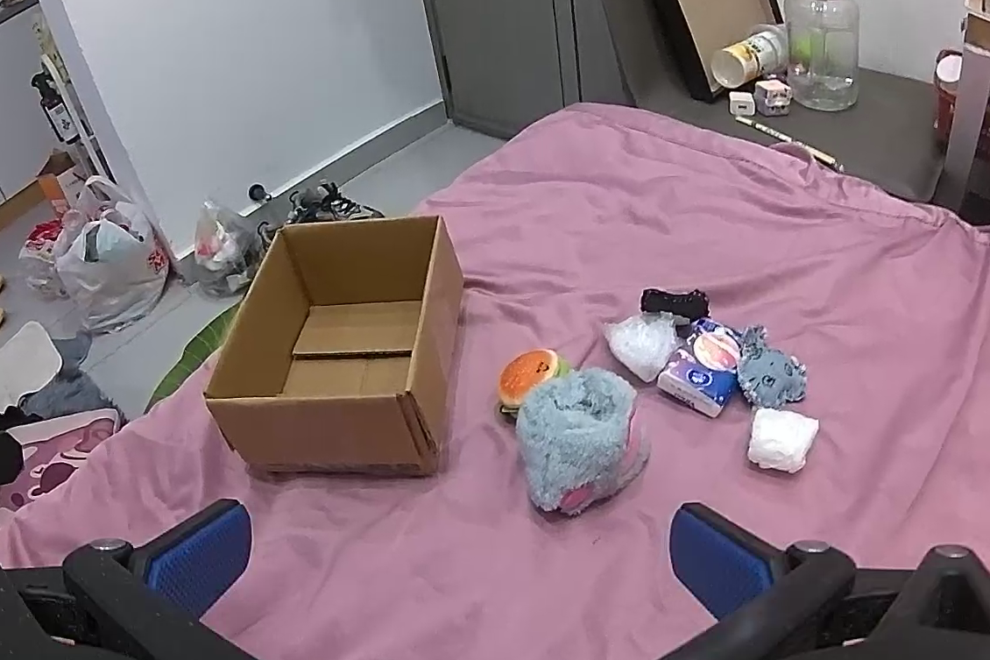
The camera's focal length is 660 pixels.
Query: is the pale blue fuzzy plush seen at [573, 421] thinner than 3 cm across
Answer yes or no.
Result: no
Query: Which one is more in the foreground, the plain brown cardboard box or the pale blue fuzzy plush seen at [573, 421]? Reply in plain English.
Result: Going with the pale blue fuzzy plush.
